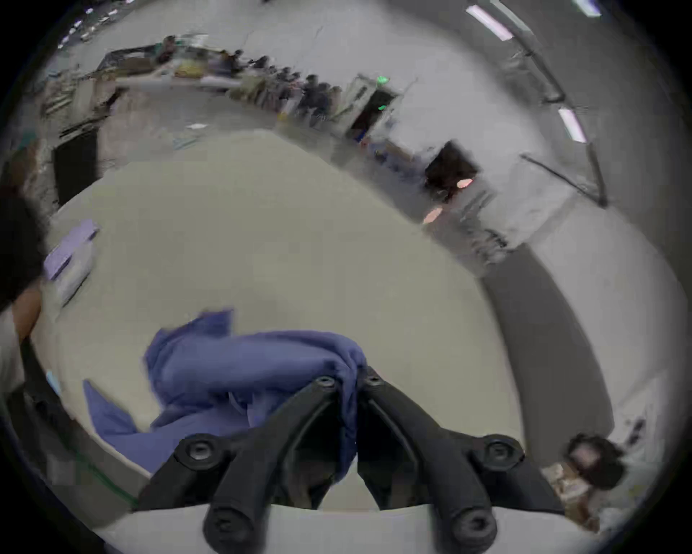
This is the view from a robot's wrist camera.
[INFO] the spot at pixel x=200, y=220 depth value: 426 millimetres
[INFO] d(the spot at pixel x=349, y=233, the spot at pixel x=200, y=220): 538 millimetres
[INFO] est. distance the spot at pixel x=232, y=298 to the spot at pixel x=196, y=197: 348 millimetres
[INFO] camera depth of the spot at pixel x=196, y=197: 457 millimetres
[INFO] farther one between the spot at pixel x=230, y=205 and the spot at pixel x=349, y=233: the spot at pixel x=349, y=233
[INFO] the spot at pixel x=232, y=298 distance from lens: 374 millimetres
